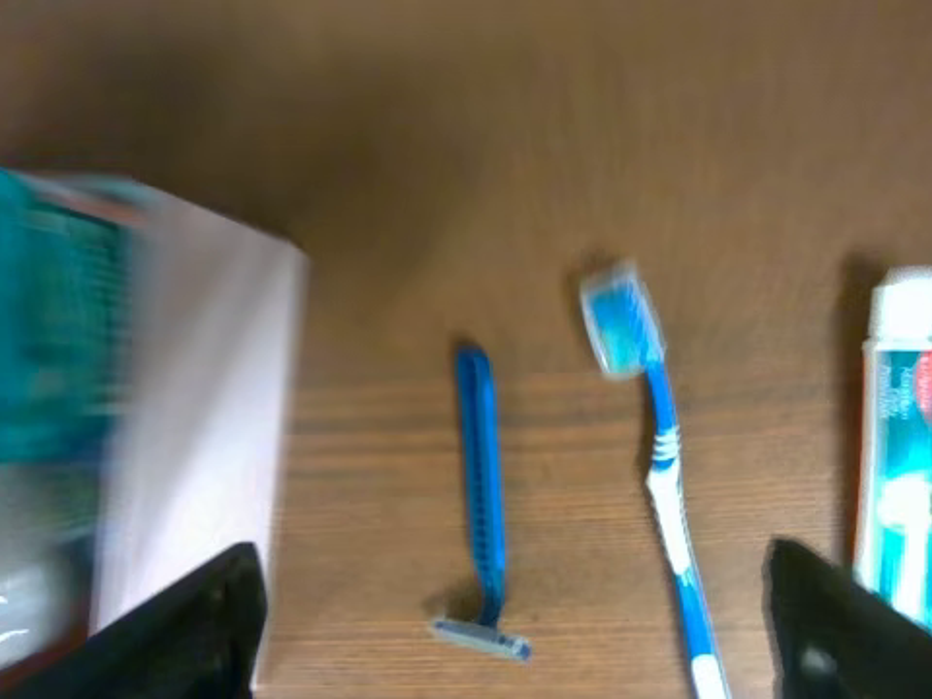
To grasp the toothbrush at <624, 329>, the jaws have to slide right.
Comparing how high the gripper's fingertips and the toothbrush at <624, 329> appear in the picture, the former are lower.
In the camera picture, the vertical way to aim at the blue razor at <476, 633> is down.
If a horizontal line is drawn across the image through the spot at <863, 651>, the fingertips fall above it.
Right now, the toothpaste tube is 176 mm from the gripper tips.
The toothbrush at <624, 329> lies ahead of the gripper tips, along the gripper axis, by 139 mm.
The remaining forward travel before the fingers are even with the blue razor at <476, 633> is 98 mm.
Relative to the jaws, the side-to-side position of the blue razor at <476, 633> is 9 mm left.
